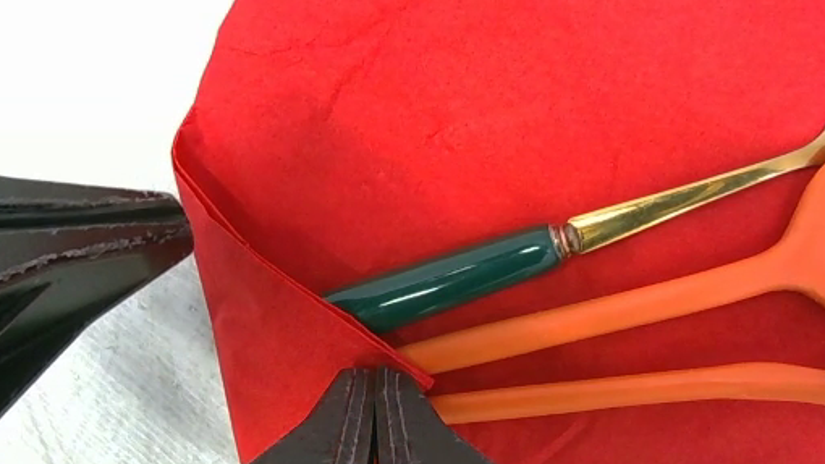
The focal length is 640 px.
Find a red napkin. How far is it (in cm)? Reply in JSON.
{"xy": [432, 83], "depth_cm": 14.4}
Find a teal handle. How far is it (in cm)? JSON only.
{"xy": [397, 298], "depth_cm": 14.7}
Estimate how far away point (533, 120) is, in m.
0.137
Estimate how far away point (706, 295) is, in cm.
12.5
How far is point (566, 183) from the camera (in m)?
0.137
